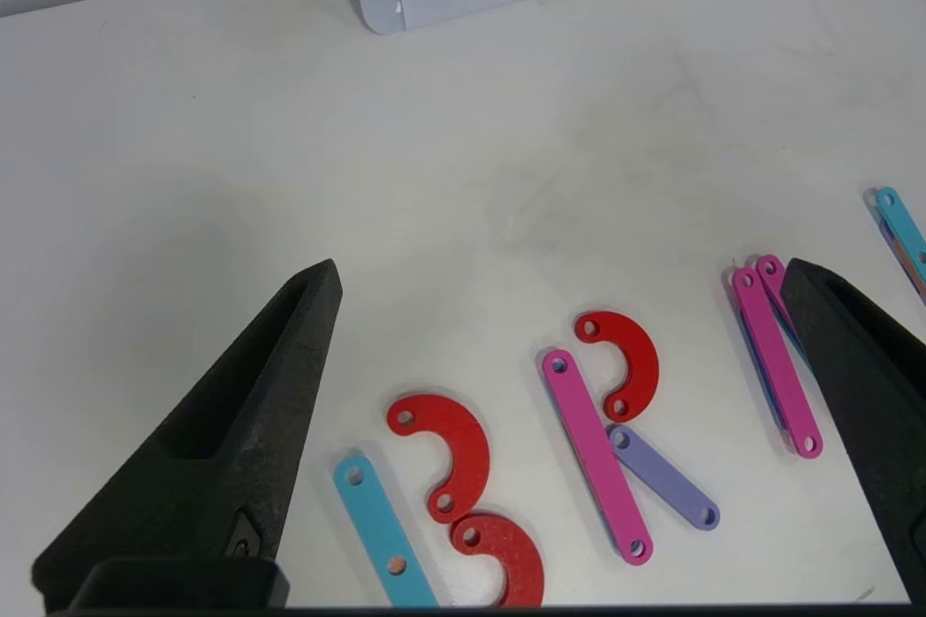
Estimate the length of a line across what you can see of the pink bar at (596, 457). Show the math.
Physical size ≈ 13.1 cm
Endpoints: (551, 351), (642, 563)
Size in pixels = √((642 − 551)² + (563 − 351)²) = 231 px
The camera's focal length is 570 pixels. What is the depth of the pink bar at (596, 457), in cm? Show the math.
Distance from the camera = focal length × physical size / size in pixels = 570 × 13.1 / 231 = 32.3 cm
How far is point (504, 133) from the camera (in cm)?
36.8
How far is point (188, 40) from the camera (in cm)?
33.2
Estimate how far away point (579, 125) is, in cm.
38.3
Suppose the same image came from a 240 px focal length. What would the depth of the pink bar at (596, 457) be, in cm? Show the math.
Distance from the camera = focal length × physical size / size in pixels = 240 × 13.1 / 231 = 13.6 cm
